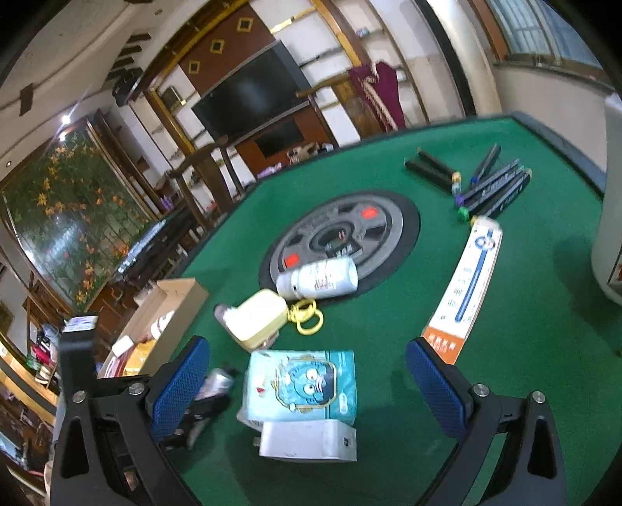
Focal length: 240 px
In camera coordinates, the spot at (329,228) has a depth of 34 centimetres.
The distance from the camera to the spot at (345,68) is 153 centimetres.
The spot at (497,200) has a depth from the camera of 19 centimetres.
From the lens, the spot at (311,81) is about 170 centimetres away.
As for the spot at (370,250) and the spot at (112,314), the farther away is the spot at (112,314).
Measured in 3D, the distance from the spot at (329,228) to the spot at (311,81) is 215 centimetres.
